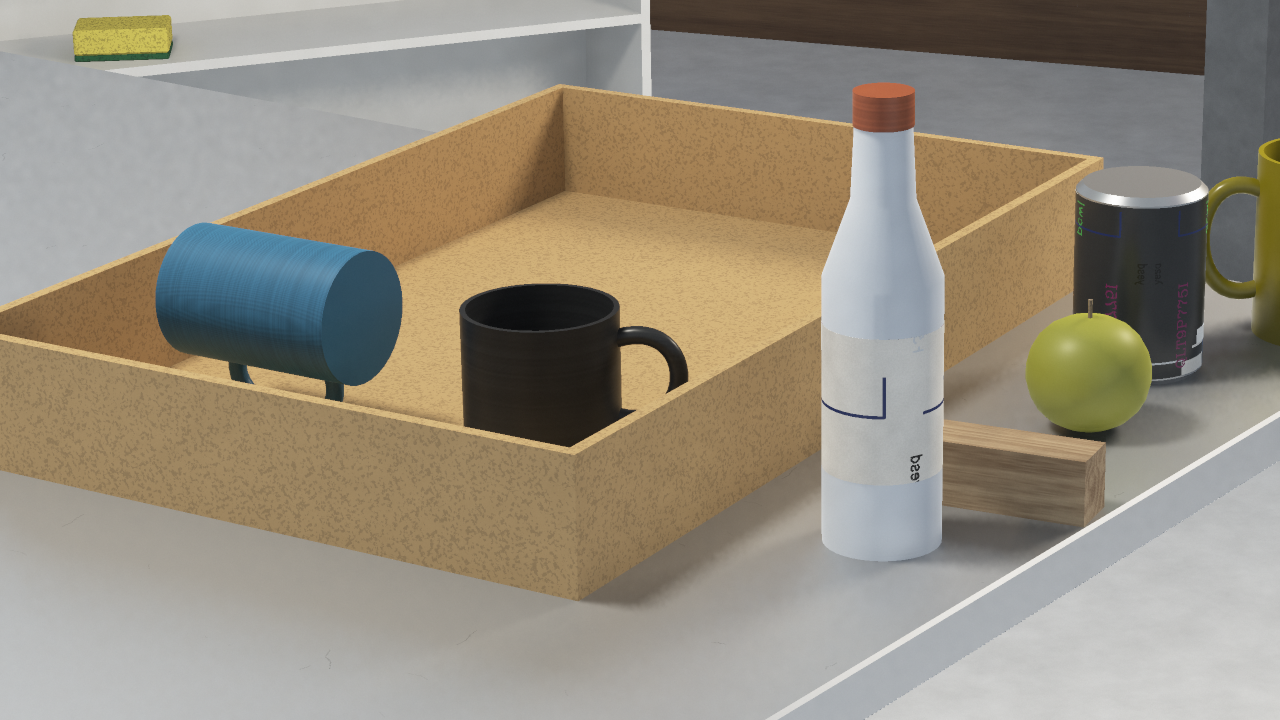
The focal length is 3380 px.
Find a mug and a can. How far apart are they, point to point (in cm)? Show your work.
Mug: pixel (279, 304), depth ≈ 178.6 cm
Can: pixel (1145, 259), depth ≈ 187.6 cm
Offset across the image ≈ 47.2 cm
Depth offset = 187.6 - 178.6 = 9.0 cm
Straight-line distance = sqrt(offset across the image^2 + depth offset^2) = sqrt(47.2^2 + 9.0^2) = 48.1 cm
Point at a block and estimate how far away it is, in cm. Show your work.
Position in the image: (1022, 473)
Edge pixels: (943, 462), (1104, 486)
Span in pixels = sqrt((1104 - 943)^2 + (486 - 462)^2) = 163 px
Real span ≈ 8.2 cm
Distance = focal length * real span / span in pixels = 3380 * 8.2 / 163 = 170.0 cm
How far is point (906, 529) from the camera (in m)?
1.661
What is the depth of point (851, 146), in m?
2.165
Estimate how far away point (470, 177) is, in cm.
219.5
